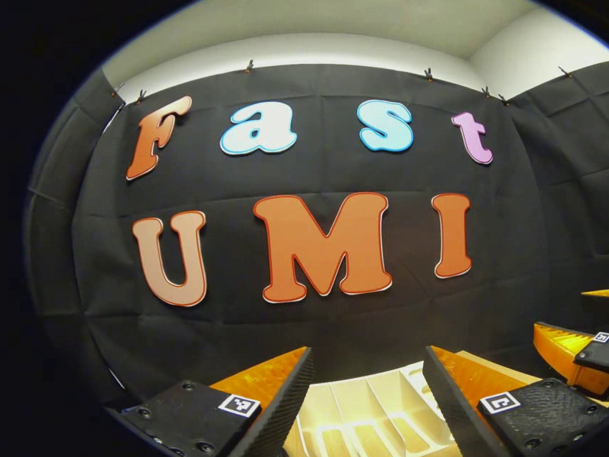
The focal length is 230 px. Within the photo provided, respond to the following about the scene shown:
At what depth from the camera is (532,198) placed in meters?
0.663

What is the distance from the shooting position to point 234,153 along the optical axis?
0.644 meters

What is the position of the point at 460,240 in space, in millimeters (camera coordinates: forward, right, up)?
(641, 520, -39)

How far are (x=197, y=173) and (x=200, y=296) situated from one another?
1.346ft

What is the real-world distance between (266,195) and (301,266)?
0.797 ft

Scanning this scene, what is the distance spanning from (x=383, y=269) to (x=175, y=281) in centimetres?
64.0

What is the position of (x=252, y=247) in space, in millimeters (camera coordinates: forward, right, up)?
(625, -146, -57)

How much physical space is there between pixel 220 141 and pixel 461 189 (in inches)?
32.44

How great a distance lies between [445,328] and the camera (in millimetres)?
629

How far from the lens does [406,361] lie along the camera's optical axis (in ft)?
2.045

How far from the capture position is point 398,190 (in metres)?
0.645

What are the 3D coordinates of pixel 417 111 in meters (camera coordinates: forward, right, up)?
(0.664, 0.375, 0.499)

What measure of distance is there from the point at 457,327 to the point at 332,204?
677 millimetres

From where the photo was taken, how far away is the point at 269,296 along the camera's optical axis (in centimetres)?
61.1

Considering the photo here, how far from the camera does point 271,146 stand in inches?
25.52

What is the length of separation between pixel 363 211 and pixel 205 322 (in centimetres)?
61.3

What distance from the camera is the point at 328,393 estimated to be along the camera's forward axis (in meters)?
0.399

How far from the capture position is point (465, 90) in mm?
678
